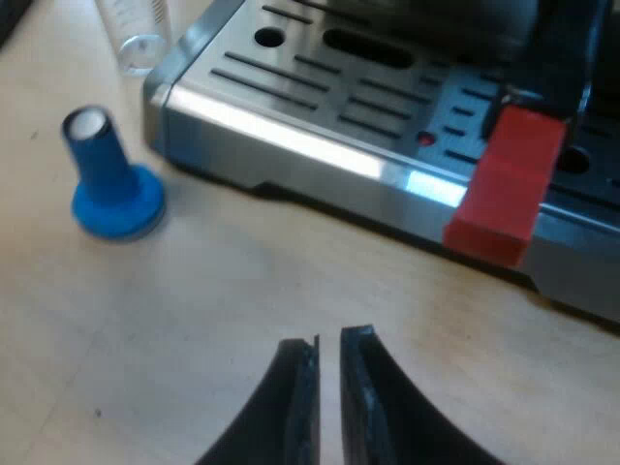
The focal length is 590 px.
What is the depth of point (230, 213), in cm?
35.4
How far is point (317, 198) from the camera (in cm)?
32.9
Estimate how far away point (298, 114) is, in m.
0.32
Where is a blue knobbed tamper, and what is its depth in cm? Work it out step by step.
Location: (107, 184)
Endpoints: (106, 111), (122, 237)
Span in the image = √((122 − 106)² + (237 − 111)²) = 127 px
Actual span ≈ 7.2 cm
Distance from the camera = focal length × actual span ÷ span in the image = 590 × 7.2 ÷ 127 = 33.4 cm
